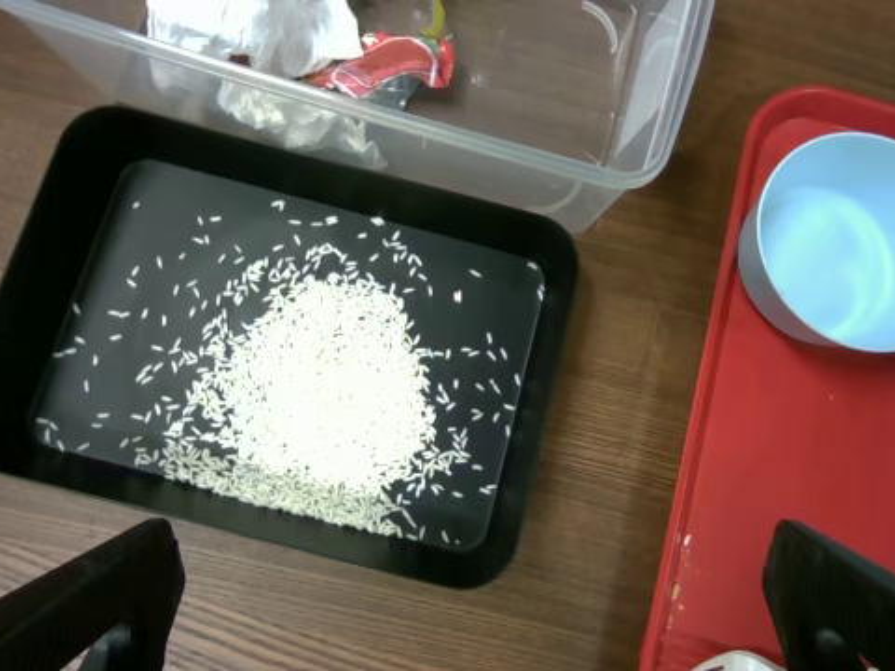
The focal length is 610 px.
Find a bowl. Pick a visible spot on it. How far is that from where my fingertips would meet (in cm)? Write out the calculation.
Where the fingertips would meet: pixel (472, 551), depth ≈ 9.5 cm
Bowl: pixel (856, 241), depth ≈ 36.1 cm
Ahead = object depth − fingertip depth = 36.1 − 9.5 = 26.6 cm
Right of the fingertips ≈ 22.8 cm
Down from the fingertips ≈ -9.2 cm
Distance = √(ahead² + right² + down²) = √(26.6² + 22.8² + (-9.2)²) = 36.2 cm
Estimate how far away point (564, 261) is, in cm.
32.2
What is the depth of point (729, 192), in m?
0.368
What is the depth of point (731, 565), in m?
0.326
